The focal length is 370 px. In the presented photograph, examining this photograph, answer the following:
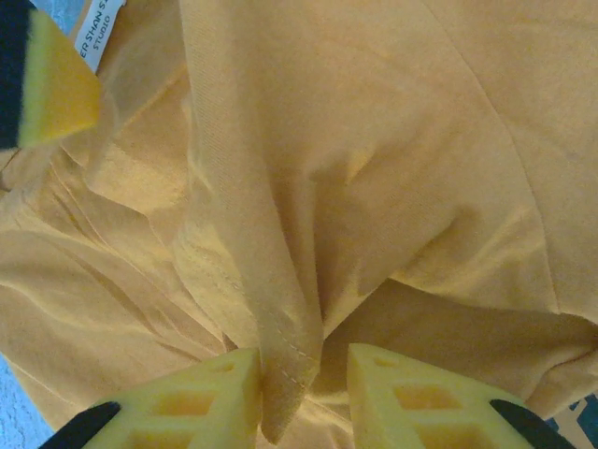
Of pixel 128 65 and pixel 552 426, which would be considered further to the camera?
pixel 128 65

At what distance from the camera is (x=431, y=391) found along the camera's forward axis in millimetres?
68

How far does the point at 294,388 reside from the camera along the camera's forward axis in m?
0.092

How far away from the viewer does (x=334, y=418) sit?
0.377 feet

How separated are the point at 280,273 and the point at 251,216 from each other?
0.65 inches

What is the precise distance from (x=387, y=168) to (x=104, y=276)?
0.125 m

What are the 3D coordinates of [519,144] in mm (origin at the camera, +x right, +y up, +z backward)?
(59, 22, -97)

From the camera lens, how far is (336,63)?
0.115 m

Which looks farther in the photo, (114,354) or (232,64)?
(114,354)

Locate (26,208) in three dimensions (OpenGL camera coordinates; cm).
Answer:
(-12.1, 0.7, -15.9)

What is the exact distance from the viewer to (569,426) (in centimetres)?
10.0

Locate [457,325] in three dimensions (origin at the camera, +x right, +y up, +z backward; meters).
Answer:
(0.046, -0.029, -0.105)

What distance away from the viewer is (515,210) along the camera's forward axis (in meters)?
0.093

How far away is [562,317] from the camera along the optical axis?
0.095m

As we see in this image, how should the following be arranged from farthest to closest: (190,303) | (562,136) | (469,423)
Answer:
1. (190,303)
2. (562,136)
3. (469,423)

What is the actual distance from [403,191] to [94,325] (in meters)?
0.134

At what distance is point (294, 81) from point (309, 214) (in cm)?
4.2

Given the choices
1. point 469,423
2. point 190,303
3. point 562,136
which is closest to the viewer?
point 469,423

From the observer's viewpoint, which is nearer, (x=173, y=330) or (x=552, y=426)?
(x=552, y=426)

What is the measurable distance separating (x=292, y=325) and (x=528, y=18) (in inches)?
4.03

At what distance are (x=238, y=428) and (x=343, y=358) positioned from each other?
5.1 centimetres

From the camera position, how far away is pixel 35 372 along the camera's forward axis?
0.504 ft

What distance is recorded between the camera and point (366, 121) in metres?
0.110
